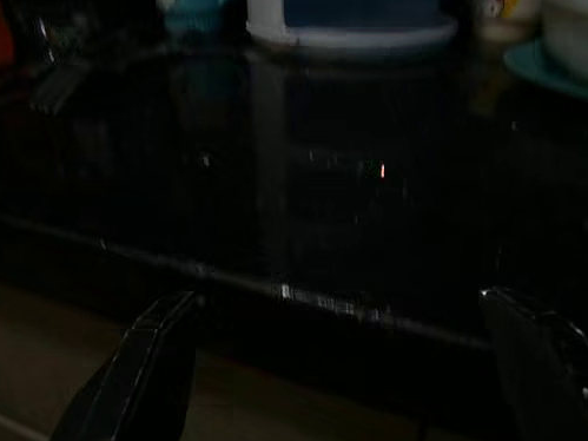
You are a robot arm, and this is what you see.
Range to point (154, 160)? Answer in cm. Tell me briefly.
The depth is 26.5 cm.

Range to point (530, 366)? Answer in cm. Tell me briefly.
The depth is 8.2 cm.

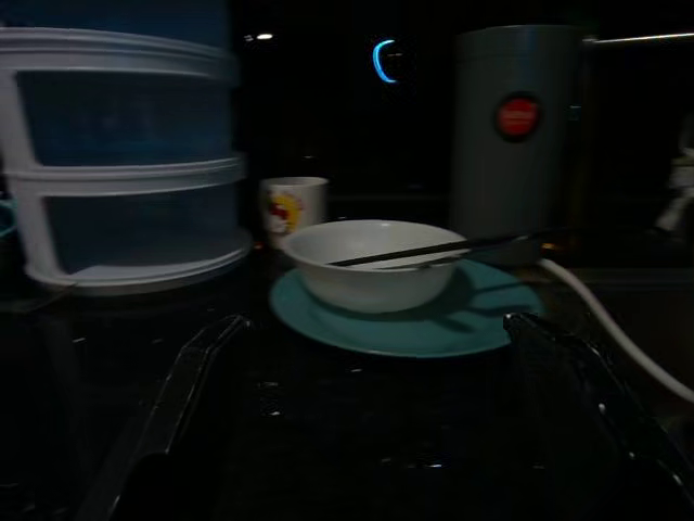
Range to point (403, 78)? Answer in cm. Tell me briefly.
The depth is 57.8 cm.

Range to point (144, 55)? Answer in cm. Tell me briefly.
The depth is 36.7 cm.

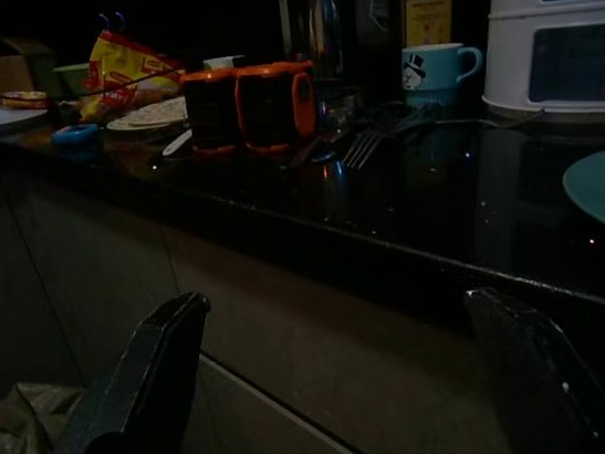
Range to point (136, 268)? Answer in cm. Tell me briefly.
The depth is 62.1 cm.

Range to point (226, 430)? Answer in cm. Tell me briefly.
The depth is 62.9 cm.

